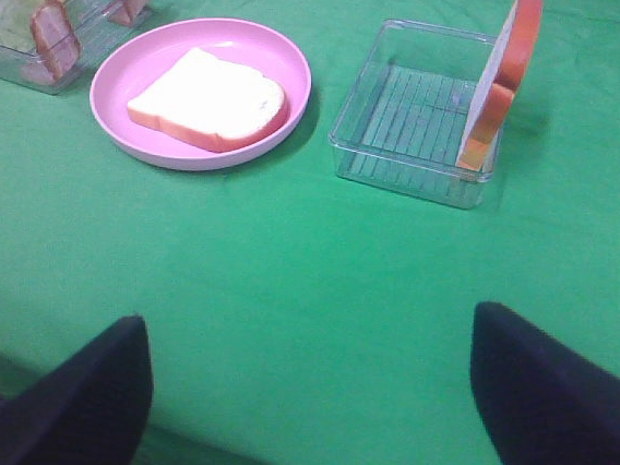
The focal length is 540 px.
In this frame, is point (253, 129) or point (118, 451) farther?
point (253, 129)

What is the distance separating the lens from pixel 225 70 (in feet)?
1.675

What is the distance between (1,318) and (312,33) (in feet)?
1.378

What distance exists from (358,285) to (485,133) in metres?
0.157

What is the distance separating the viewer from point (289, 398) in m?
0.358

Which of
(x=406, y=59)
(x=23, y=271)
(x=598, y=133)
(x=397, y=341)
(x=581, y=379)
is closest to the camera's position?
(x=581, y=379)

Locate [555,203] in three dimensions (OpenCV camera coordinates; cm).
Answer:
(20.3, -2.4, 45.8)

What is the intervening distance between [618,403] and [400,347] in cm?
30.5

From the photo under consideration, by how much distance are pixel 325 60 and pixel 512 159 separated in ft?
0.721

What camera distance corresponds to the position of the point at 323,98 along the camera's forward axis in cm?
53.7

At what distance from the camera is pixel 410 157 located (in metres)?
0.429

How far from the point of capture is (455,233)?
0.438 metres

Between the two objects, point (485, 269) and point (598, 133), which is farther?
point (598, 133)

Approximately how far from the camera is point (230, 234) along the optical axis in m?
0.436

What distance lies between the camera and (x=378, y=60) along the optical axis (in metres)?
0.551

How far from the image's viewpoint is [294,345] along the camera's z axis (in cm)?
38.0

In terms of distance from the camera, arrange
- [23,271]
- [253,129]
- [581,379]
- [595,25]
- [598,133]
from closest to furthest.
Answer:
[581,379] < [23,271] < [253,129] < [598,133] < [595,25]

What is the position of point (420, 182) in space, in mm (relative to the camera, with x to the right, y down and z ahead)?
(90, -40, 443)

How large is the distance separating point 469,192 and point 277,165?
0.165m

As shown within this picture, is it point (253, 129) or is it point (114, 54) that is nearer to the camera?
point (253, 129)

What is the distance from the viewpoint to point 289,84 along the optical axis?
526mm

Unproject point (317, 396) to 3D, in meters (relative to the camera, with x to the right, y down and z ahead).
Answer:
(0.004, 0.106, 0.359)

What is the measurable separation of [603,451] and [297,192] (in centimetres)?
39.5
